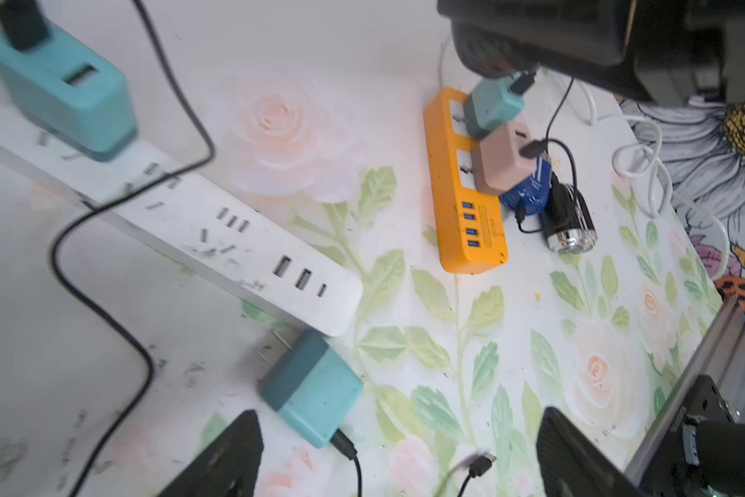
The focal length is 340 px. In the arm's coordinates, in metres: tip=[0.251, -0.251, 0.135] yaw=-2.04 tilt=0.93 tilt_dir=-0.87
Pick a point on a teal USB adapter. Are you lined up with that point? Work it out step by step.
Teal USB adapter: pixel (314, 390)
Going straight down, the gripper lands at: (313, 403)
Gap right in the image ≈ 0.000 m
Gap up in the image ≈ 0.006 m
Image right, in the arm's axes = (cos(yaw), sin(yaw)) = (cos(-2.04), sin(-2.04)) = (-0.452, -0.892)
Image up, in the arm's axes = (-sin(yaw), cos(yaw)) = (0.892, -0.452)
Move = gap right · image right + gap up · image up = 0.000 · (-0.452, -0.892) + 0.006 · (0.892, -0.452) = (0.005, -0.003) m
Goal = tip + move = (0.251, -0.251) + (0.005, -0.003) = (0.256, -0.254) m
Distance to move = √(0.005² + (-0.003)²) = 0.006 m
Lined up (within 0.02 m)? 0.006 < 0.02, so yes
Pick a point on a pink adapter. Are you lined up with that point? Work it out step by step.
Pink adapter: pixel (504, 168)
Going straight down, the gripper lands at: (313, 403)
Gap right in the image ≈ 0.130 m
Gap up in the image ≈ 0.157 m
Image right, in the arm's axes = (cos(yaw), sin(yaw)) = (cos(-2.04), sin(-2.04)) = (-0.452, -0.892)
Image up, in the arm's axes = (-sin(yaw), cos(yaw)) = (0.892, -0.452)
Move = gap right · image right + gap up · image up = 0.130 · (-0.452, -0.892) + 0.157 · (0.892, -0.452) = (0.081, -0.187) m
Goal = tip + move = (0.251, -0.251) + (0.081, -0.187) = (0.332, -0.438) m
Distance to move = √(0.081² + (-0.187)²) = 0.204 m
Lined up (within 0.02 m)? 0.204 ≥ 0.02, so no
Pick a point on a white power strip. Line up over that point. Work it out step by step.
White power strip: pixel (224, 240)
Going straight down, the gripper lands at: (313, 403)
Gap right in the image ≈ -0.056 m
Gap up in the image ≈ 0.080 m
Image right, in the arm's axes = (cos(yaw), sin(yaw)) = (cos(-2.04), sin(-2.04)) = (-0.452, -0.892)
Image up, in the arm's axes = (-sin(yaw), cos(yaw)) = (0.892, -0.452)
Move = gap right · image right + gap up · image up = -0.056 · (-0.452, -0.892) + 0.080 · (0.892, -0.452) = (0.097, 0.014) m
Goal = tip + move = (0.251, -0.251) + (0.097, 0.014) = (0.348, -0.237) m
Distance to move = √(0.097² + 0.014²) = 0.098 m
Lined up before the move (within 0.02 m)? 0.098 ≥ 0.02, so no
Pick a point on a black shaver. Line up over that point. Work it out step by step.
Black shaver: pixel (569, 225)
Going straight down, the gripper lands at: (313, 403)
Gap right in the image ≈ 0.251 m
Gap up in the image ≈ 0.147 m
Image right, in the arm's axes = (cos(yaw), sin(yaw)) = (cos(-2.04), sin(-2.04)) = (-0.452, -0.892)
Image up, in the arm's axes = (-sin(yaw), cos(yaw)) = (0.892, -0.452)
Move = gap right · image right + gap up · image up = 0.251 · (-0.452, -0.892) + 0.147 · (0.892, -0.452) = (0.018, -0.290) m
Goal = tip + move = (0.251, -0.251) + (0.018, -0.290) = (0.269, -0.541) m
Distance to move = √(0.018² + (-0.290)²) = 0.291 m
Lined up before the move (within 0.02 m)? 0.291 ≥ 0.02, so no
